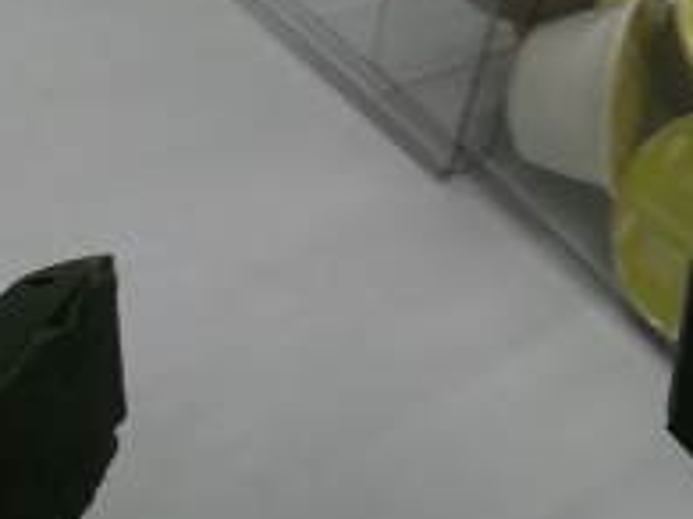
What depth would a depth sensor at the camera report for the surface at [133, 517]? Report lengths in centimeters. Digits only. 14.8
please estimate depth for the surface at [23, 108]
Report lengths in centimeters. Digits only. 22.1
Please report the distance between the lens and the surface at [581, 328]. Report lengths in centimeters. Digits only. 19.4
Which lies at a shorter distance from the camera: the surface at [346, 122] or the surface at [609, 495]? surface at [609, 495]
What distance separates the surface at [151, 346] from the surface at [609, 495]? Report lengths in centimeters. Digits only. 10.5
From the camera, how far is the surface at [584, 122]? Report lengths in centimeters. Digits only. 18.3
What's the distance to the surface at [151, 346] from the camera position? Report lengths in centimeters. Digits only. 17.4
